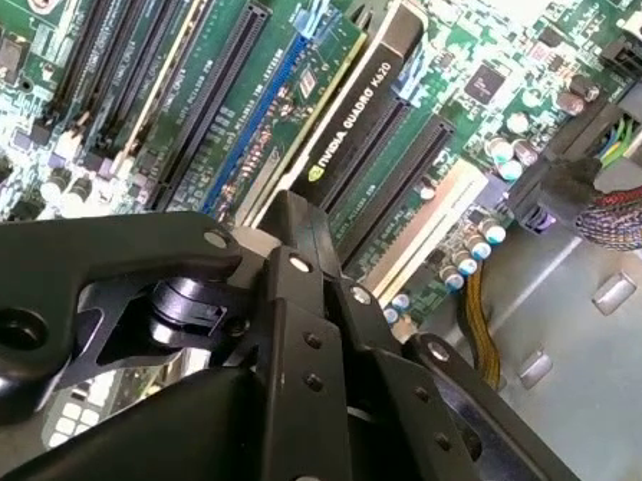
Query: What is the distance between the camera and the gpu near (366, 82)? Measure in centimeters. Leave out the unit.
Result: 13.9
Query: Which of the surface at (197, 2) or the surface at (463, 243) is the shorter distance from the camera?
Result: surface at (197, 2)
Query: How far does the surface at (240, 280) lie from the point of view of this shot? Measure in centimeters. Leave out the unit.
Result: 11.7
